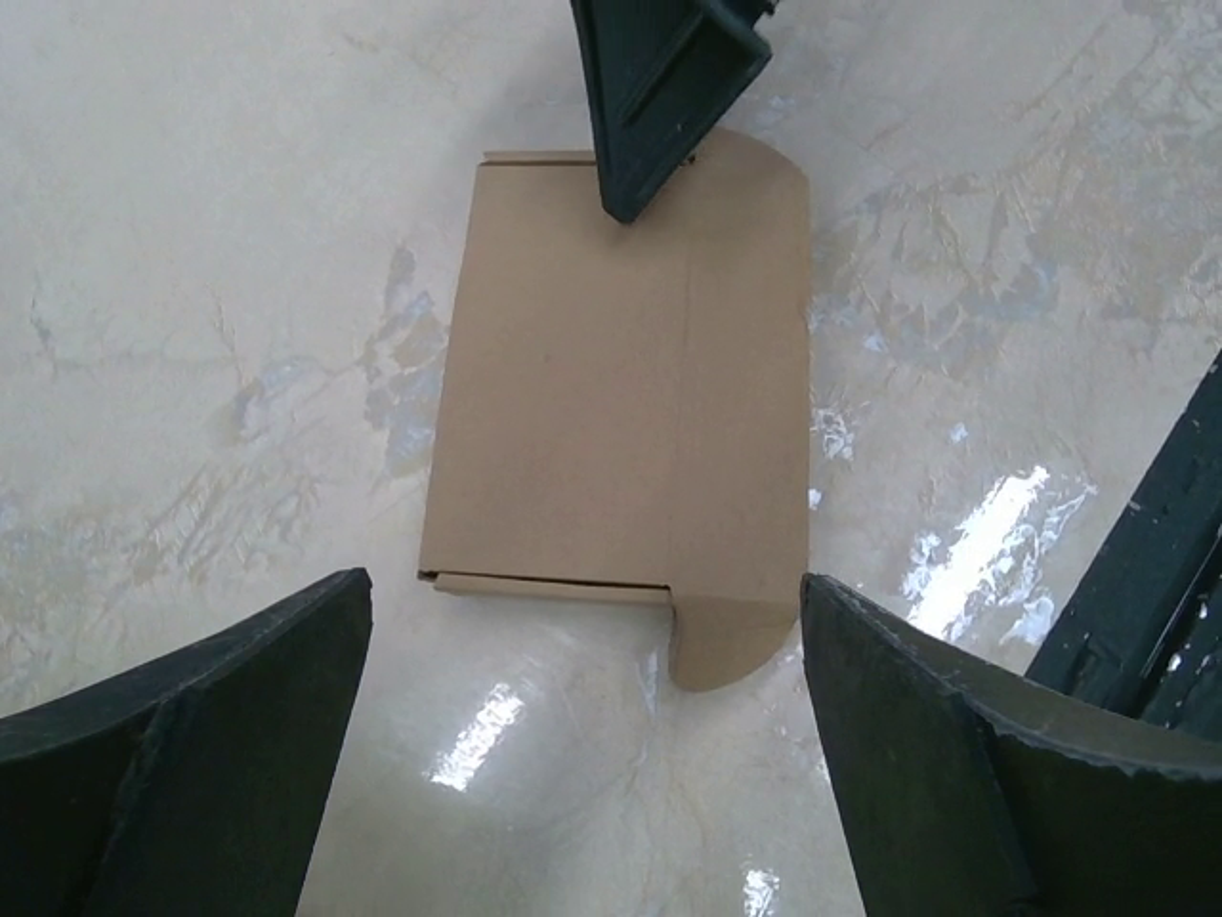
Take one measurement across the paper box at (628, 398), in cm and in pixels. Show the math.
Physical size: about 14.0 cm
Endpoints: (445, 373), (808, 424)
Size in the image = sqrt((808 - 445)^2 + (424 - 373)^2) = 367 px
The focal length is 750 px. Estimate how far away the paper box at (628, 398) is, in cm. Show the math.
Depth = focal length * physical size / size in the image = 750 * 14.0 / 367 = 28.6 cm
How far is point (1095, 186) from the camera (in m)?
0.34
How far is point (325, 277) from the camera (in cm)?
36.5
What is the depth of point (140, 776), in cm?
7.6
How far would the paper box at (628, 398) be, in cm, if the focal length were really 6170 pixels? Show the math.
Depth = focal length * physical size / size in the image = 6170 * 14.0 / 367 = 235.4 cm
